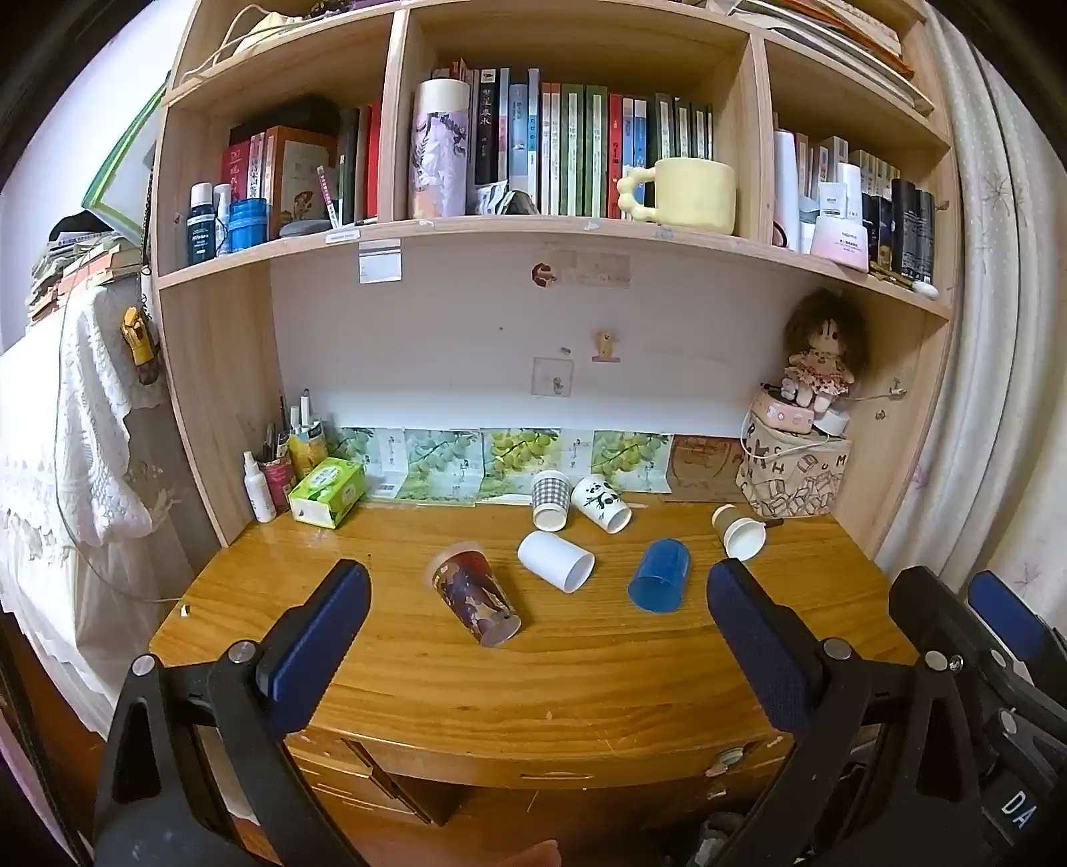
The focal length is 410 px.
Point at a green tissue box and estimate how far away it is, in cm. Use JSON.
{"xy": [329, 492], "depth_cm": 60.8}
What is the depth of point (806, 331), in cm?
59.8
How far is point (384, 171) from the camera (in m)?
0.316
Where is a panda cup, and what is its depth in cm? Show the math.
Pixel: (602, 504)
Endpoints: (578, 482), (624, 527)
Size in the image = √((624 − 578)² + (527 − 482)²) = 64 px
Real size ≈ 10.5 cm
Depth = focal length × real size ÷ size in the image = 410 × 10.5 ÷ 64 = 67.3 cm
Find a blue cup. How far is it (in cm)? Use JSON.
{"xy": [659, 575], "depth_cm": 46.6}
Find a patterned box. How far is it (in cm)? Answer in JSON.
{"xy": [794, 477], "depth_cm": 62.4}
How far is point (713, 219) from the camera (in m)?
0.344
